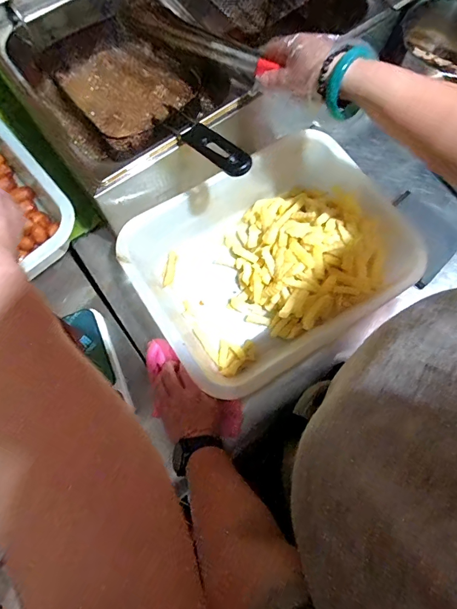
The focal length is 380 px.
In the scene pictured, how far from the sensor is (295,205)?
0.614 m

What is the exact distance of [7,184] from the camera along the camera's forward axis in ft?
2.114

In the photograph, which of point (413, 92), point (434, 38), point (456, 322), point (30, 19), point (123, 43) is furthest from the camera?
point (434, 38)

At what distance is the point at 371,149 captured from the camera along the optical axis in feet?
2.211

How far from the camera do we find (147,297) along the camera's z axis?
0.514 meters

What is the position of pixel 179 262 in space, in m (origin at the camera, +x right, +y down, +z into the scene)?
(-0.081, -0.070, 0.624)

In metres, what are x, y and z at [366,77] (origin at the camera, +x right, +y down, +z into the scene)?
(0.144, -0.237, 0.395)

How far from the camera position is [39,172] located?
1.815ft

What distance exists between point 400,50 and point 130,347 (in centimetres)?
65.9

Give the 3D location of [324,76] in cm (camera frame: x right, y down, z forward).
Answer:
(10.4, -24.5, 40.8)

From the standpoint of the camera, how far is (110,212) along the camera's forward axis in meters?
0.558

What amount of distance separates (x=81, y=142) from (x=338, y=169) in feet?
1.353

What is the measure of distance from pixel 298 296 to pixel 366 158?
0.320 meters

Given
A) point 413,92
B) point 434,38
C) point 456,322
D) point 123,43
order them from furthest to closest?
point 434,38, point 123,43, point 413,92, point 456,322

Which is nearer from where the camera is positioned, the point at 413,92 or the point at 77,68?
the point at 413,92

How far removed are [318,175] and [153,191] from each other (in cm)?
26.4

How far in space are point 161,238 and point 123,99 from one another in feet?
0.788

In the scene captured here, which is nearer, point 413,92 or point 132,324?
point 413,92

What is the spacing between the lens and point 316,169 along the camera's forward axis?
604mm

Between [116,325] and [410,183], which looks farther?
[410,183]

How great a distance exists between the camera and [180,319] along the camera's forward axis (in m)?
0.586

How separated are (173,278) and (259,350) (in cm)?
18.0

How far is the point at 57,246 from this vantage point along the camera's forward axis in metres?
0.525
